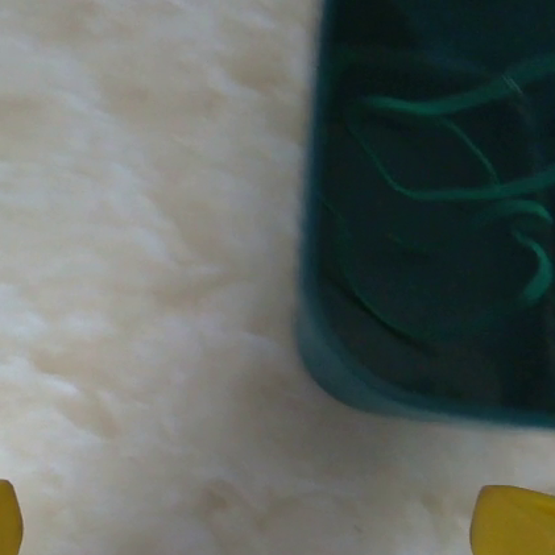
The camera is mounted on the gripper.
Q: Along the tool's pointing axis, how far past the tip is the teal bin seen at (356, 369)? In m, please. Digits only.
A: 0.082
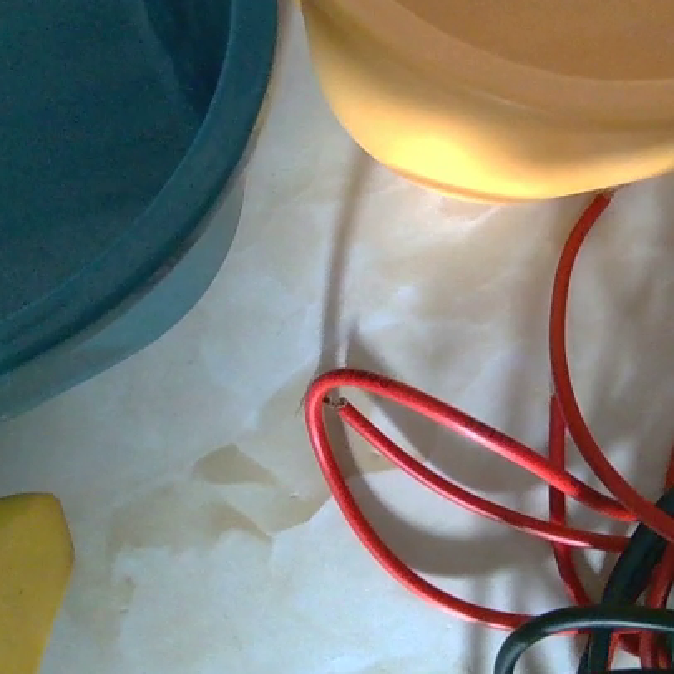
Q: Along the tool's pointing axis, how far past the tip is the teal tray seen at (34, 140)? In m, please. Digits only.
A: 0.069
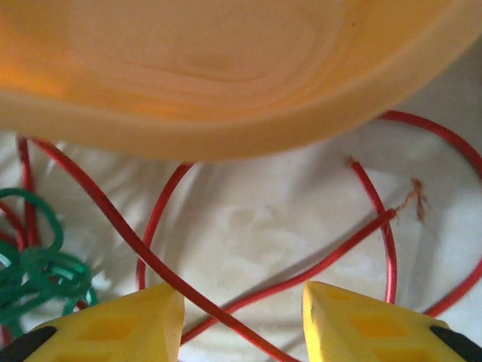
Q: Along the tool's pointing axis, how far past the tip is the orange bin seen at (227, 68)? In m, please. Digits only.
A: 0.038
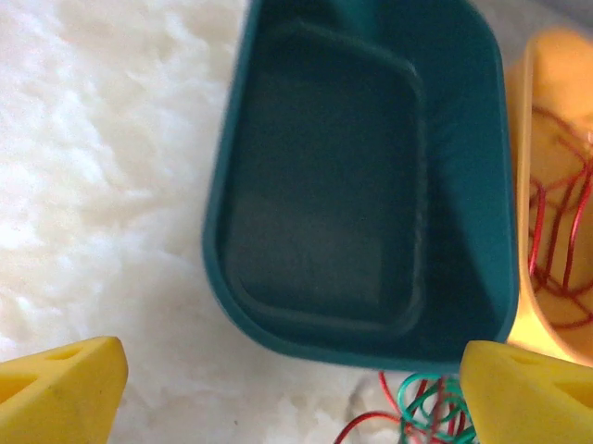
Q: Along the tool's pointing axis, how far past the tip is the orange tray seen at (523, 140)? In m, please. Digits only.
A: 0.153
